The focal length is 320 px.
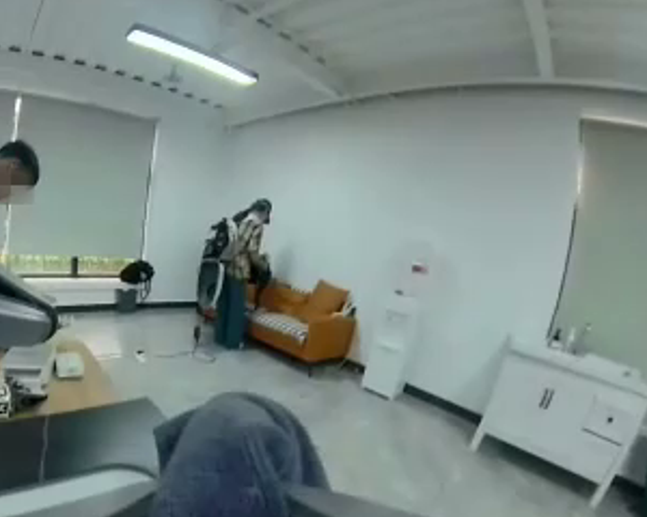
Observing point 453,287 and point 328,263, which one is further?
point 328,263

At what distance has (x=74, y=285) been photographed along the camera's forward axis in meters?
2.947

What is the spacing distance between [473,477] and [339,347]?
1.649 meters

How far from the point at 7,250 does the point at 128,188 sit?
162.1 centimetres

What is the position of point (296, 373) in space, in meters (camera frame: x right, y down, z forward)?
(-0.205, 1.003, 2.743)

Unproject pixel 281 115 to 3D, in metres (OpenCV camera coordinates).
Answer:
(-0.446, -1.773, 3.961)

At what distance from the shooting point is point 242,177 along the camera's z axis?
4253 mm

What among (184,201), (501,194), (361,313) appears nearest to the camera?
(501,194)

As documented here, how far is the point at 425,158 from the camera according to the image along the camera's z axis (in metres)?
2.988

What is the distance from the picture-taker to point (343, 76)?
10.542 feet

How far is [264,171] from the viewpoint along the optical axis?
4.045 m

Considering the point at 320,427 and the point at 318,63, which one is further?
the point at 318,63

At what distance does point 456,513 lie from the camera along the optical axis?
1372 millimetres

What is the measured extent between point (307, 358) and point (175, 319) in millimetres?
1763

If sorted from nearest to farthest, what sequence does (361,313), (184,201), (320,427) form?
(320,427) < (361,313) < (184,201)

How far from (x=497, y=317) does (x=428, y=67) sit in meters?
2.113

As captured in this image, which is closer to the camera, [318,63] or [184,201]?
[318,63]

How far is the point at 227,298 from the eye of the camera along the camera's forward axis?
282.4 cm

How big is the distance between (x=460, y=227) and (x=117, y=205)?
11.907ft

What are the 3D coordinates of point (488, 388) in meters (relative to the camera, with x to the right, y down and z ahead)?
(1.370, 0.975, 2.498)

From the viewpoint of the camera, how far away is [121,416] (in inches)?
18.43

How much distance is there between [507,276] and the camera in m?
2.558

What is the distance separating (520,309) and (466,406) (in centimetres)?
87.4
